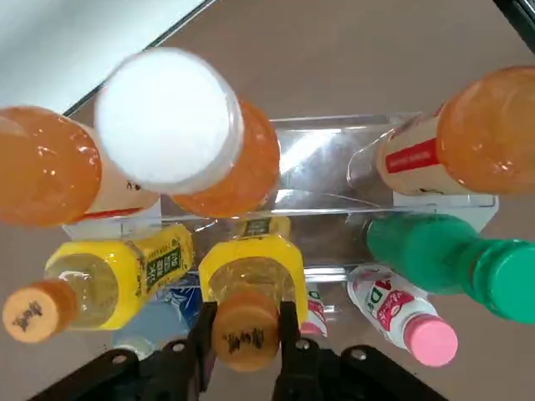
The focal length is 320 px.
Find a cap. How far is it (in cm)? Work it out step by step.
Pixel: (170, 121)
Opposite edges: (115, 72), (227, 174)
Apparent size = √((227 − 115)² + (174 − 72)²) = 151 px
Physical size ≈ 4.1 cm
Depth = focal length × physical size ÷ apparent size = 320 × 4.1 ÷ 151 = 8.7 cm
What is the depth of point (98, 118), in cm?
8.7
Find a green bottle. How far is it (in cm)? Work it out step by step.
Pixel: (435, 250)
Opposite edges: (445, 293), (468, 224)
Apparent size = √((468 − 445)² + (293 − 224)²) = 73 px
Physical size ≈ 5.4 cm
Depth = focal length × physical size ÷ apparent size = 320 × 5.4 ÷ 73 = 23.7 cm
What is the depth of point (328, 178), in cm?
27.8
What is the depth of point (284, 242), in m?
0.19
